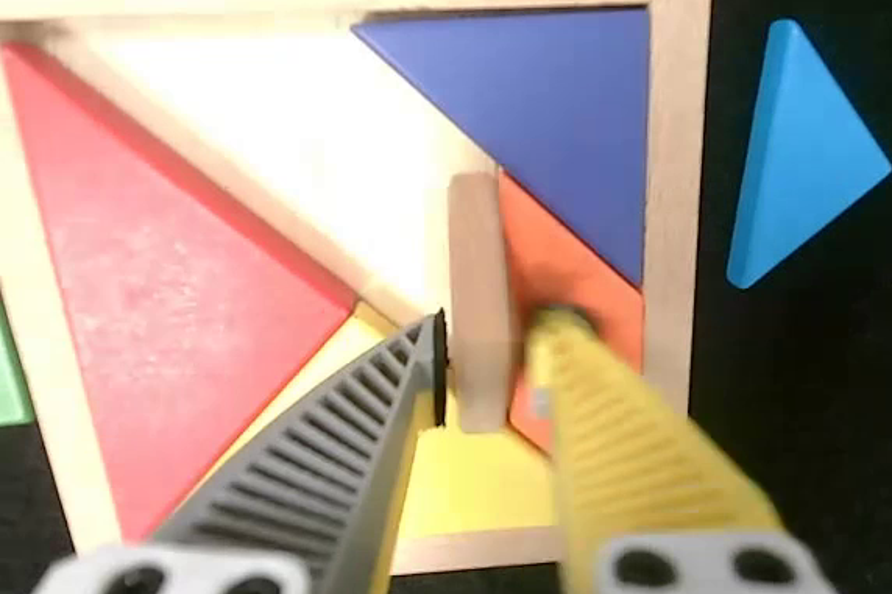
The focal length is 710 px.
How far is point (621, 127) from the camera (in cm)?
11.4
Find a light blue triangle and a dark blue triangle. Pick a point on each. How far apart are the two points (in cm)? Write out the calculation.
Light blue triangle: at (796, 153), depth ≈ 11.7 cm
Dark blue triangle: at (538, 97), depth ≈ 11.3 cm
Difference across the image ≈ 4.3 cm
Depth difference = 11.7 − 11.3 = 0.4 cm
Distance = √(difference across the image² + depth difference²) = √(4.3² + 0.4²) = 4.3 cm
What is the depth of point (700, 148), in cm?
11.5
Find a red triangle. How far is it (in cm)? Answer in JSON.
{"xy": [148, 287], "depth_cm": 11.9}
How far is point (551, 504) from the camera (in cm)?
13.9
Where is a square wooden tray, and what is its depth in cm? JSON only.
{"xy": [682, 97], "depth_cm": 11.3}
